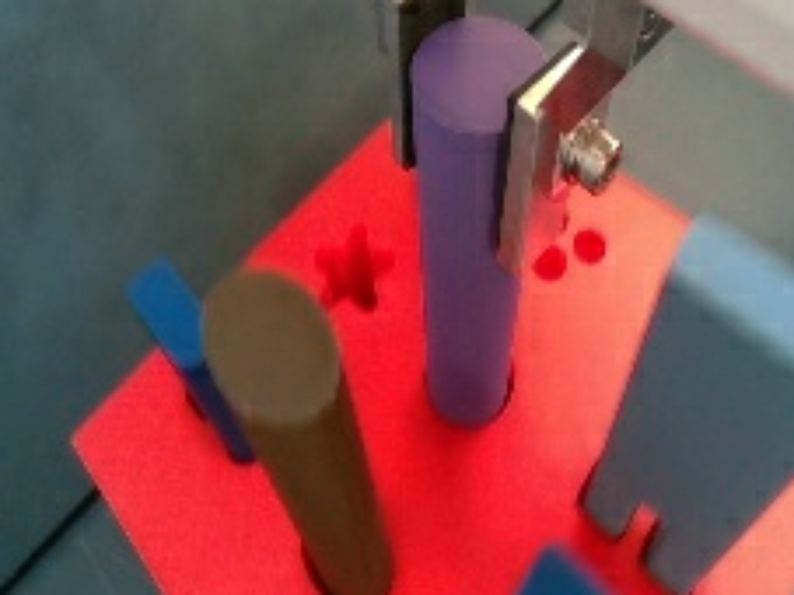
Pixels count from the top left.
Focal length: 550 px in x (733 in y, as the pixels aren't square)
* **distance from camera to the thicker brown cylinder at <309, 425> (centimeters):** 10.4
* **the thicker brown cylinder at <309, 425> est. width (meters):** 0.021
